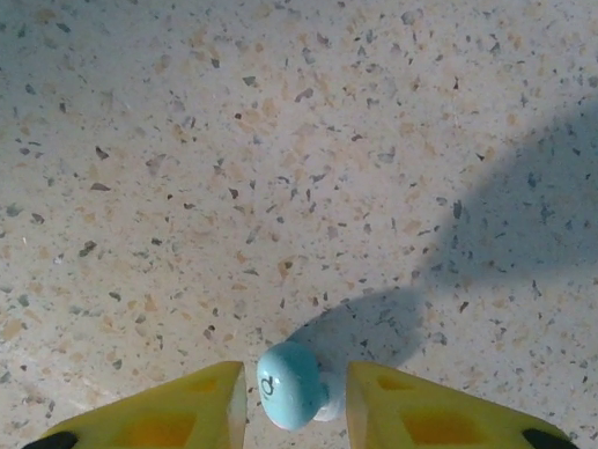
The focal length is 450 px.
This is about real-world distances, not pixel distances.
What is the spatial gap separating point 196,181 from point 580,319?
13.2 cm

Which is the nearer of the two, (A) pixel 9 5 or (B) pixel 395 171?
(A) pixel 9 5

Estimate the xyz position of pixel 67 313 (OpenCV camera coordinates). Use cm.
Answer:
(-5.3, 2.0, 10.3)

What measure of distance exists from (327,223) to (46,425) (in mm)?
83

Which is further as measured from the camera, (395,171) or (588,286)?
(588,286)

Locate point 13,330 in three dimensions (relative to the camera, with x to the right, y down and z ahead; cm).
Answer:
(-6.4, 2.4, 10.0)

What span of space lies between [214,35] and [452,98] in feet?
0.21

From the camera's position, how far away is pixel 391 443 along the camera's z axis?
0.06 meters

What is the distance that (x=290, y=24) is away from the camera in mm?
106

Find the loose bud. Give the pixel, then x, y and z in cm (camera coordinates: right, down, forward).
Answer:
(290, 385), at (-0.2, 3.8, 10.7)

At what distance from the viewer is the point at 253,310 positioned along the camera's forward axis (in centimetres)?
11.6

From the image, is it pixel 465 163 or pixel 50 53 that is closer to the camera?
pixel 50 53

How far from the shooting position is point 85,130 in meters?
0.10

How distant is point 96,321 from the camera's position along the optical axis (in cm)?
10.5

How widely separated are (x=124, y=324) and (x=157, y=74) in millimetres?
59

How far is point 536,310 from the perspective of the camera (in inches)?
5.67

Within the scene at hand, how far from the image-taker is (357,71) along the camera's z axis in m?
0.11

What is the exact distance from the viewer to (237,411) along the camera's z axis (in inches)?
3.27
